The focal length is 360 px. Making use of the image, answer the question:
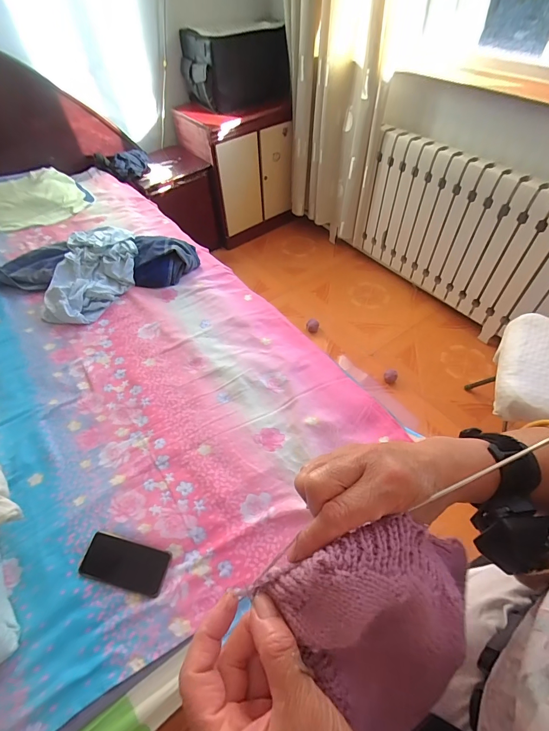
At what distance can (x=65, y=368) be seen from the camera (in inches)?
39.88

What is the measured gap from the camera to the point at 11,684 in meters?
0.580

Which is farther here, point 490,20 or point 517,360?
point 490,20

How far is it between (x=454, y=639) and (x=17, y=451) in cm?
94.7

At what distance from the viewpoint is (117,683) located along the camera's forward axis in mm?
580

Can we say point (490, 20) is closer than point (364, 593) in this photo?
No

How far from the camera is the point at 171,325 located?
1.098 m

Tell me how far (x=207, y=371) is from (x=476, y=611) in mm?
780

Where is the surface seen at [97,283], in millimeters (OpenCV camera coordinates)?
(-589, -274, 1181)

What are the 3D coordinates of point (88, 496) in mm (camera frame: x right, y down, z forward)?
(-396, 280, 757)

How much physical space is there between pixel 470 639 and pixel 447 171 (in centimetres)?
158.6

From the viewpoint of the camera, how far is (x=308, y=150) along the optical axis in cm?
204.8

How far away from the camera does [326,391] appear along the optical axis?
0.903 meters

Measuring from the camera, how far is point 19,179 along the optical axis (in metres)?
1.695

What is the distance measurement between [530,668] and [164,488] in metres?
0.696

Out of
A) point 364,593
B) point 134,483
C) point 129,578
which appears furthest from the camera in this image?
point 134,483

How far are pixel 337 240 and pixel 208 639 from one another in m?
2.095

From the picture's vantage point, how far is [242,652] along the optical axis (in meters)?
0.211

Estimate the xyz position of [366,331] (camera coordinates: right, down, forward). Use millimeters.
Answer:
(447, -164, 1722)

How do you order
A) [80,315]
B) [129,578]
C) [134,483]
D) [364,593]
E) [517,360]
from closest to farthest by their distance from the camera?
[364,593]
[129,578]
[134,483]
[517,360]
[80,315]

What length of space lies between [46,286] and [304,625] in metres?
1.350

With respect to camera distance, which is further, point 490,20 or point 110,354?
point 490,20

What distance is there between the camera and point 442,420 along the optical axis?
4.738 feet
